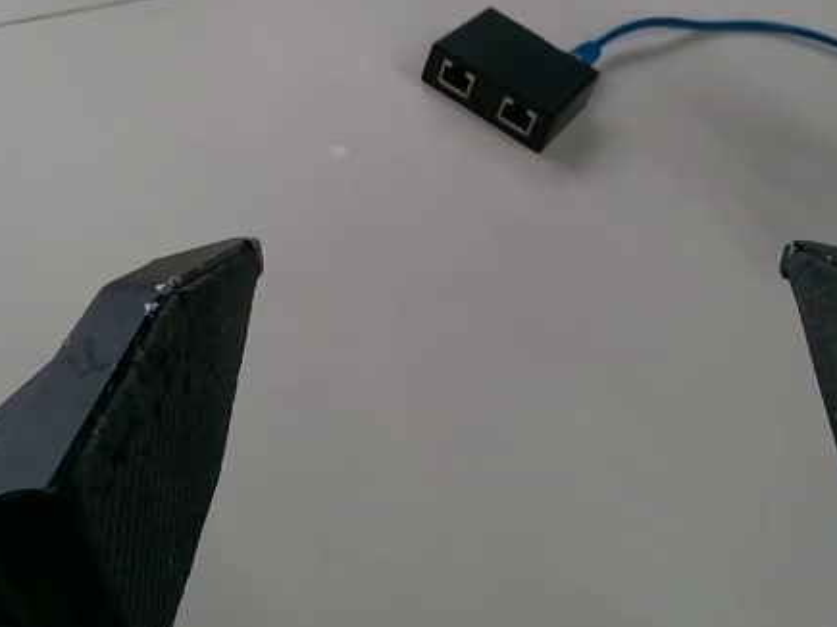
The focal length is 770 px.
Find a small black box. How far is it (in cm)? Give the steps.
Position in the image: (526, 85)
Edge pixels: (444, 37), (574, 115)
Size in the image = sqrt((574 - 444)**2 + (115 - 37)**2) = 152 px
Actual size ~ 5.7 cm
Distance = focal length * actual size / size in the image = 770 * 5.7 / 152 = 28.9 cm
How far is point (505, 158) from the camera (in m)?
0.271
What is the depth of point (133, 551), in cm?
6.4
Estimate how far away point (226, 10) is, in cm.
28.3
